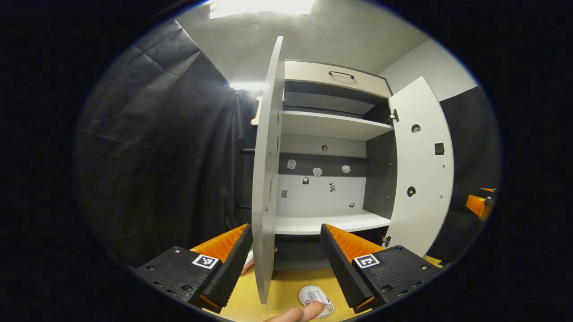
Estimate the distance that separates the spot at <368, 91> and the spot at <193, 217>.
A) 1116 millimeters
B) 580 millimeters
A
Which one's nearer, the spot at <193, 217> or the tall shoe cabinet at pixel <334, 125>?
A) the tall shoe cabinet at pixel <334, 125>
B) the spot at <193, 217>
A
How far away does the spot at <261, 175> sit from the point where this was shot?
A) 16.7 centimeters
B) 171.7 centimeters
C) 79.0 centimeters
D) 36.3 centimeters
A
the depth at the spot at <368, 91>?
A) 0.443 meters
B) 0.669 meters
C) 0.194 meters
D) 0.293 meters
A
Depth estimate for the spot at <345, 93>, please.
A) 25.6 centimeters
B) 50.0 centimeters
B
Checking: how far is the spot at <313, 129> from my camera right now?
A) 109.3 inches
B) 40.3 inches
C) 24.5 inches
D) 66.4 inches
C
